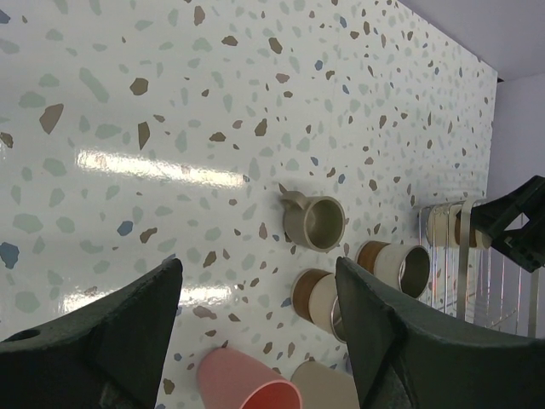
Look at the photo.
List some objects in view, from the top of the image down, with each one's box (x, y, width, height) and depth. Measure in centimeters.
beige cup: [281, 191, 64, 61]; 43.6 cm
white wire rack: [418, 202, 123, 135]; 76.8 cm
white and brown cup: [356, 241, 74, 57]; 50.6 cm
beige cup: [291, 268, 39, 54]; 41.9 cm
white and brown cup: [292, 269, 54, 74]; 40.0 cm
pink cup: [198, 348, 104, 61]; 31.3 cm
beige cup: [291, 361, 69, 48]; 40.9 cm

